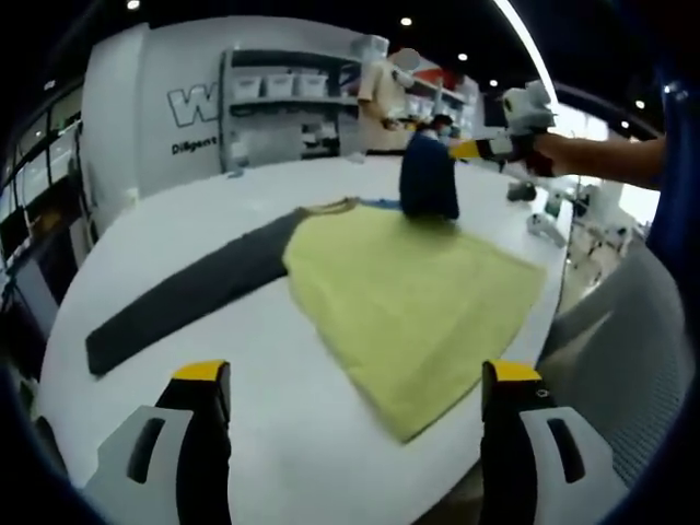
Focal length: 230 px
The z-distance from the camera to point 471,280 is 0.291 meters.
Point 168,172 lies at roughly 1.768 meters from the camera.
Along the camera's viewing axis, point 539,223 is 0.456 meters out.
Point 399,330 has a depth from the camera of 0.216 meters.
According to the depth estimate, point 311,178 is 0.752 meters from the camera.
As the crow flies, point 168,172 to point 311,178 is 2.233 meters.
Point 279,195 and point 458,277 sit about 0.492 meters from each other.
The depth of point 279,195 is 0.583 meters.
